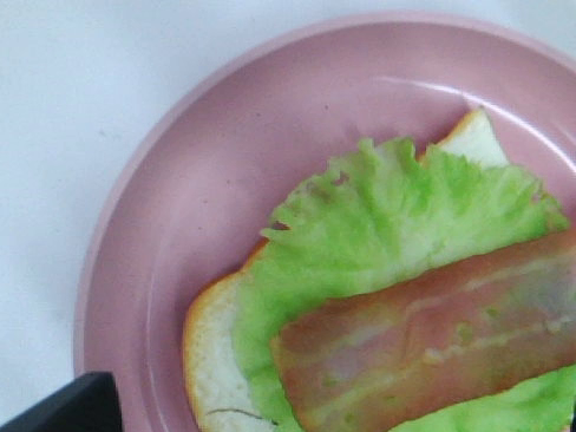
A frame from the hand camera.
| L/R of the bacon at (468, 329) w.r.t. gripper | right |
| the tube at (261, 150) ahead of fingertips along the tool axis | not in this picture |
